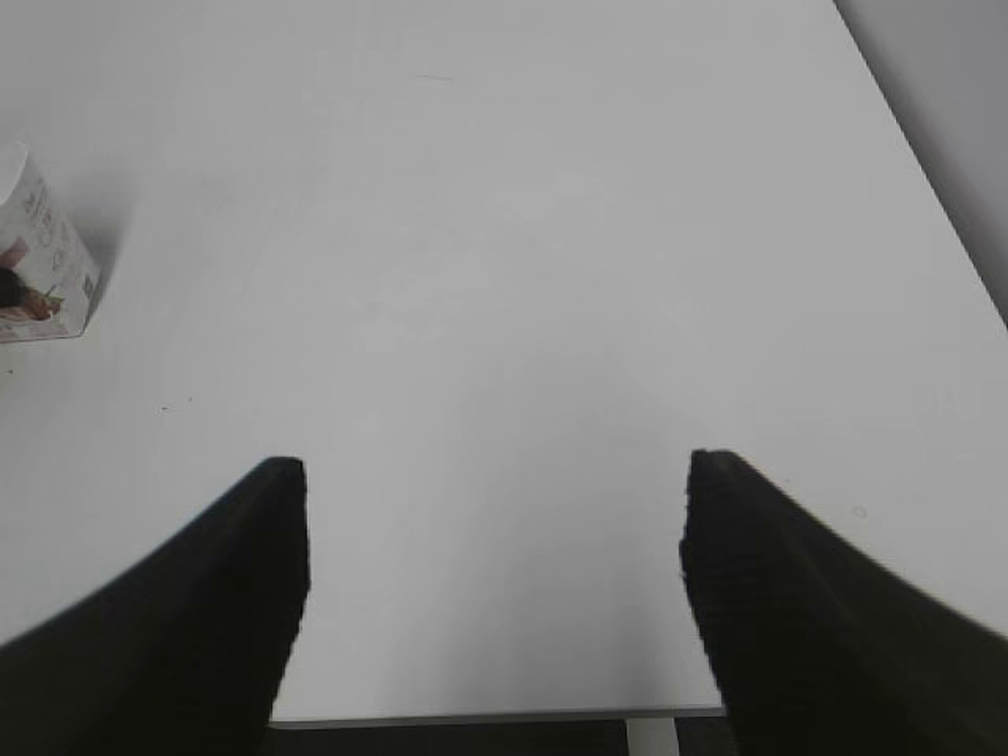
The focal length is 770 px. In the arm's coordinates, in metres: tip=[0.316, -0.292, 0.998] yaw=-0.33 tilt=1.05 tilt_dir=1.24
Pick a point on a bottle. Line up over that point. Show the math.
Bottle: at (38, 260)
Where the gripper would land: (493, 754)
Error right in the picture ≈ -0.227 m
Error up in the picture ≈ 0.220 m
Picture right, in the arm's axes = (cos(yaw), sin(yaw)) = (cos(-0.33), sin(-0.33)) = (0.946, -0.324)
Picture up, in the arm's axes = (-sin(yaw), cos(yaw)) = (0.324, 0.946)
Move = error right * picture right + error up * picture up = -0.227 * (0.946, -0.324) + 0.220 * (0.324, 0.946) = (-0.143, 0.282) m
New position = tip + move = (0.316, -0.292) + (-0.143, 0.282) = (0.173, -0.010) m
Length of the move = sqrt((-0.143)^2 + 0.282^2) = 0.316 m
Lined up to begin with (within 0.02 m)? 0.316 >= 0.02, so no
